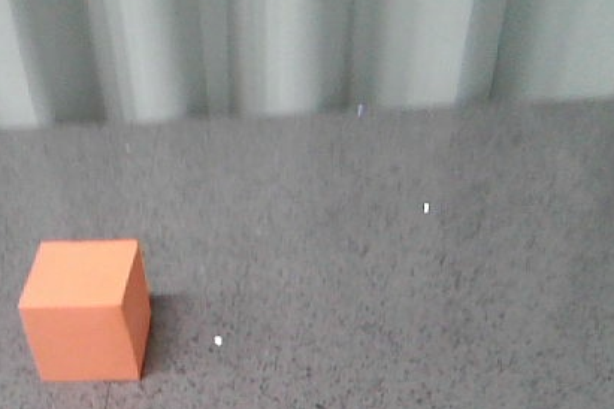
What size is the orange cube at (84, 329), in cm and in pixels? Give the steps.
Actual size ~ 8.5 cm
Edges: (84, 241), (84, 381)
Size in pixels = 381 - 241 = 140 px
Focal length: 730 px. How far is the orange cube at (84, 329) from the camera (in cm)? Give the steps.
Distance from the camera = focal length * actual size / size in pixels = 730 * 8.5 / 140 = 44.3 cm
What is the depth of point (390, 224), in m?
0.542
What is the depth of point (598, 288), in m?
0.475
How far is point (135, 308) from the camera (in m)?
0.433
